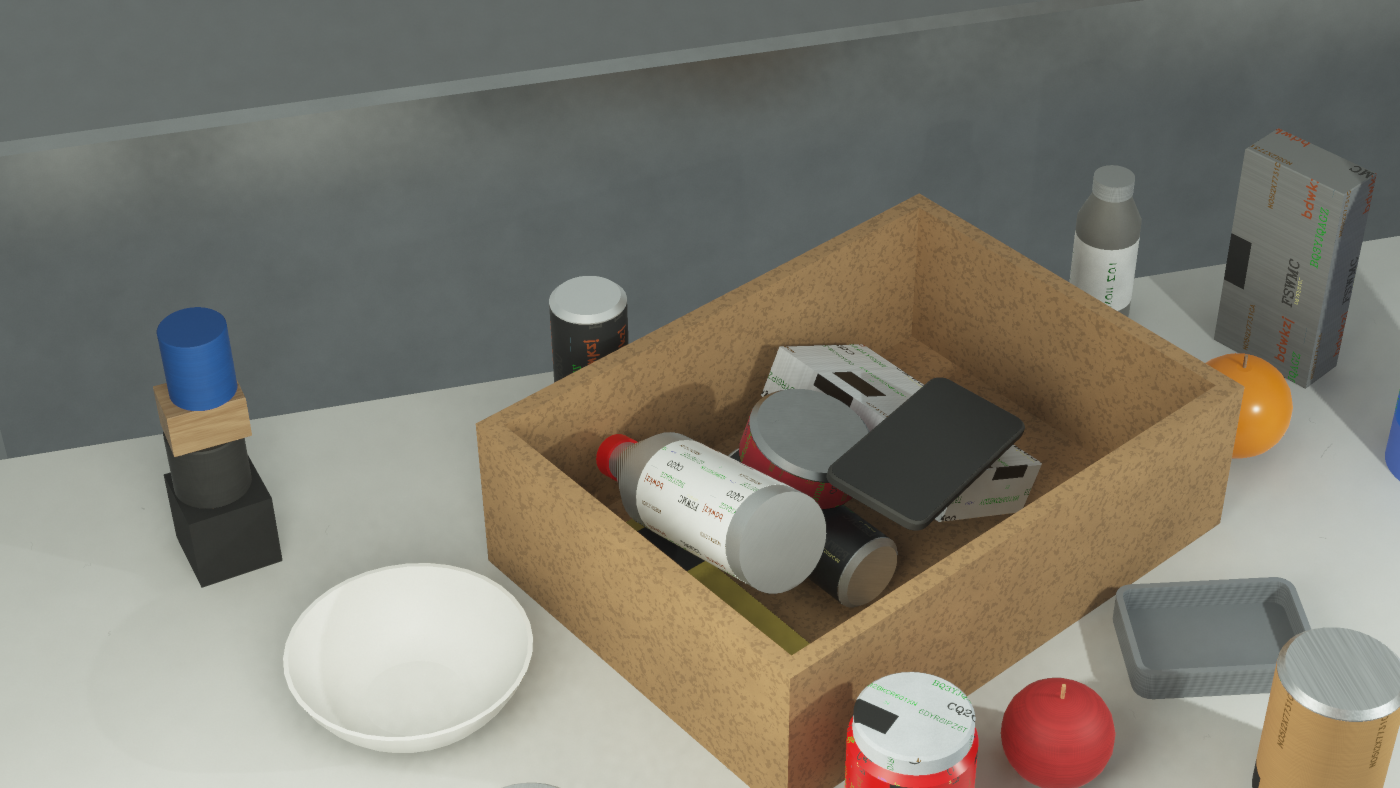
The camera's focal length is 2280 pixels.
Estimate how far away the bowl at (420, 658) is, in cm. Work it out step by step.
Physical span ≈ 15.2 cm
Endpoints: (283, 658), (530, 658)
Span in the image = 530 - 283 = 247 px
Depth = focal length × physical span / span in the image = 2280 × 15.2 / 247 = 140.3 cm
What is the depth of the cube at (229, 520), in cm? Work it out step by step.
Physical span ≈ 6.6 cm
Endpoints: (176, 532), (273, 511)
Span in the image = √((273 - 176)² + (532 - 511)²) = 99 px
Depth = focal length × physical span / span in the image = 2280 × 6.6 / 99 = 152.0 cm
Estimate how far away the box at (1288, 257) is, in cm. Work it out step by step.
Physical span ≈ 9.1 cm
Endpoints: (1229, 245), (1355, 271)
Span in the image = √((1355 - 1229)² + (271 - 245)²) = 129 px
Depth = focal length × physical span / span in the image = 2280 × 9.1 / 129 = 160.8 cm
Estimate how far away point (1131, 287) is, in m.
1.72
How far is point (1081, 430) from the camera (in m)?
1.61
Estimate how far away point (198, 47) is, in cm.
364.1
